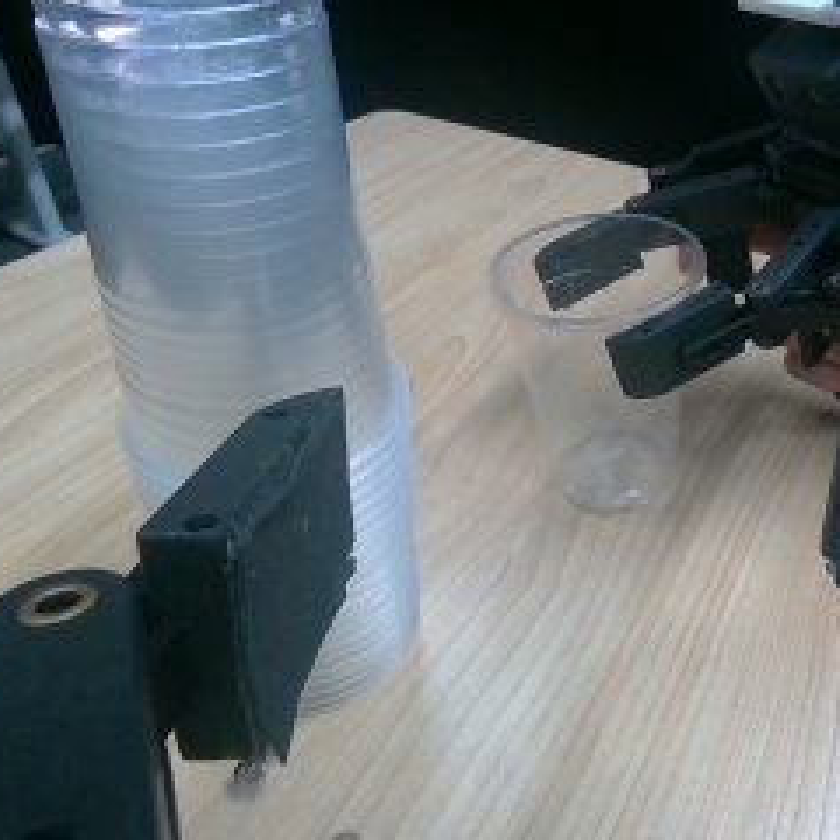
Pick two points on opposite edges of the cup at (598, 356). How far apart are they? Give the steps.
Actual size ≈ 10.9 cm
Opposite edges: (598, 215), (598, 509)
Apparent size = 509 - 215 = 294 px
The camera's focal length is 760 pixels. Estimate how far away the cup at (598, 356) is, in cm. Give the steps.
Depth = focal length × actual size / apparent size = 760 × 10.9 / 294 = 28.2 cm
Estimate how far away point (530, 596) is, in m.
0.259
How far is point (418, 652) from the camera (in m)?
0.241
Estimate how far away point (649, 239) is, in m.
0.271
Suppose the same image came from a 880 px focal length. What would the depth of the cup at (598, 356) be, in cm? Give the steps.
Depth = focal length × actual size / apparent size = 880 × 10.9 / 294 = 32.6 cm
